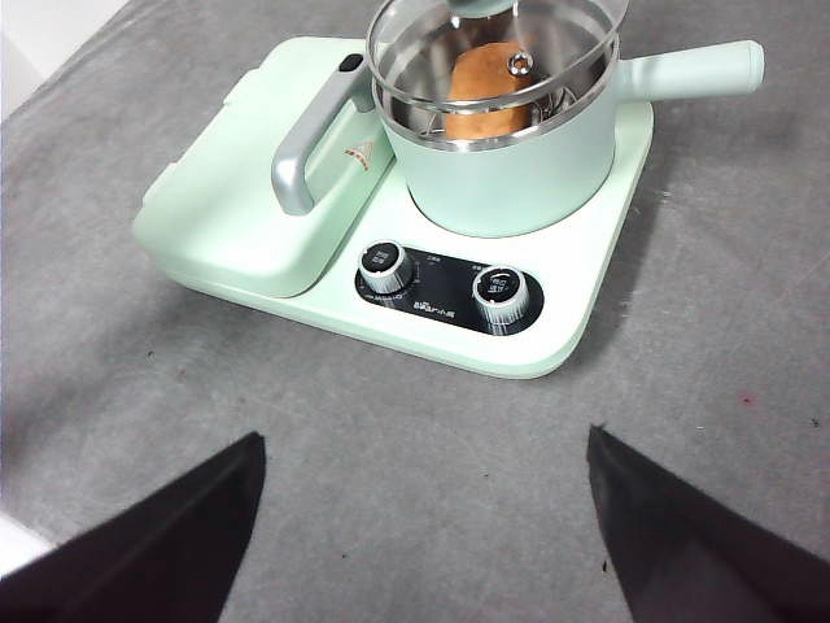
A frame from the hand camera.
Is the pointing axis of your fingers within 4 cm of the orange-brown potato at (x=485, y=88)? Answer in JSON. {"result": false}
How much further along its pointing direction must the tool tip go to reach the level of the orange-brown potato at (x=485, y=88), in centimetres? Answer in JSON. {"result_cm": 28}
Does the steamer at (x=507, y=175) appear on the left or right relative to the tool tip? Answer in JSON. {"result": "right"}
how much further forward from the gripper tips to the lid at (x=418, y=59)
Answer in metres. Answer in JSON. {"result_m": 0.32}
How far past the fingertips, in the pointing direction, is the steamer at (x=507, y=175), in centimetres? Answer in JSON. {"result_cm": 26}
